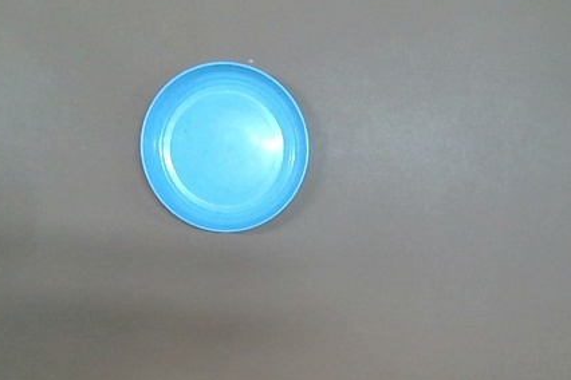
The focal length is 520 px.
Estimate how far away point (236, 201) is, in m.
0.63
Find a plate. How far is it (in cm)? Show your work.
Position in the image: (225, 149)
Opposite edges: (224, 62), (224, 232)
Apparent size = 232 − 62 = 170 px
True size ≈ 19.8 cm
Distance from the camera = focal length × true size / apparent size = 520 × 19.8 / 170 = 60.6 cm
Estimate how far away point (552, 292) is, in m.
0.67
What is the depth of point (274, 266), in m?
0.65
